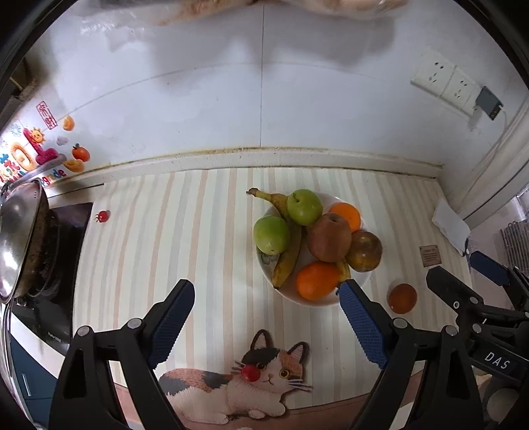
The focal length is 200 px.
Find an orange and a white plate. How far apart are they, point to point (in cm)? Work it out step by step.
Orange: at (318, 278), depth: about 26.5 cm
White plate: at (267, 262), depth: about 30.9 cm
Gap across the image: about 7.2 cm
Depth gap = 30.9 - 26.5 = 4.4 cm
Straight-line distance = sqrt(gap across the image^2 + depth gap^2) = sqrt(7.2^2 + 4.4^2) = 8.4 cm
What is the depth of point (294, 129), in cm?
35.9
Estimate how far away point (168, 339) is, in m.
0.072
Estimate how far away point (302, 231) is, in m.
0.336
